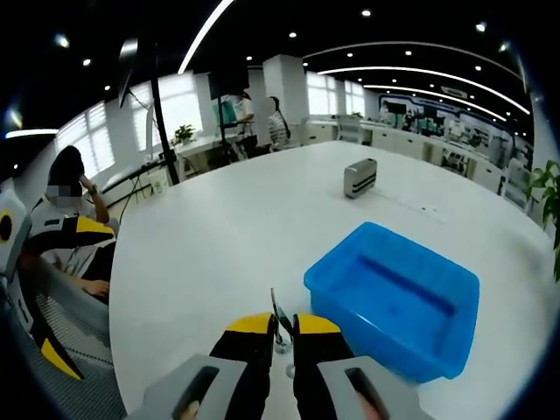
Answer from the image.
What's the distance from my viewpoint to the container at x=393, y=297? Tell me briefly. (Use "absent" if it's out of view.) Roughly 16.9 centimetres from the viewpoint.
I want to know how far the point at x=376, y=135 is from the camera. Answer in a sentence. The camera is 216.3 centimetres from the point at x=376, y=135.
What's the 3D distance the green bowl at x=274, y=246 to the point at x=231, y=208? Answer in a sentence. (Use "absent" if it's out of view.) absent
